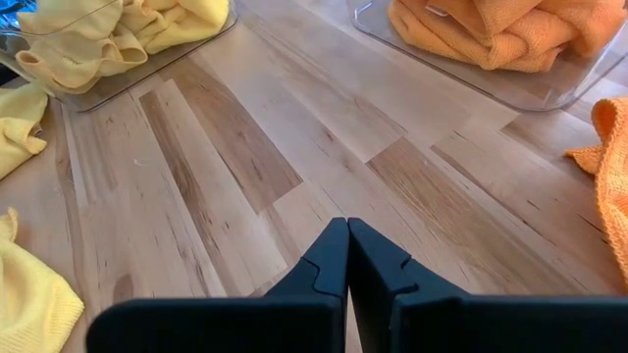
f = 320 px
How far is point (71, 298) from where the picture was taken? Maybe 8.9 inches.
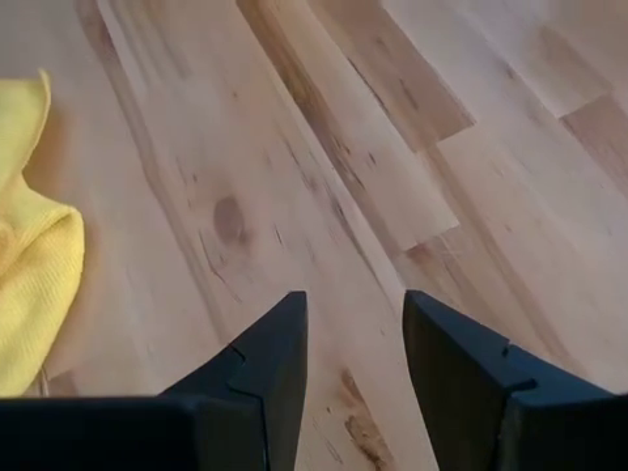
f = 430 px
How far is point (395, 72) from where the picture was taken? Maybe 10.6 inches.
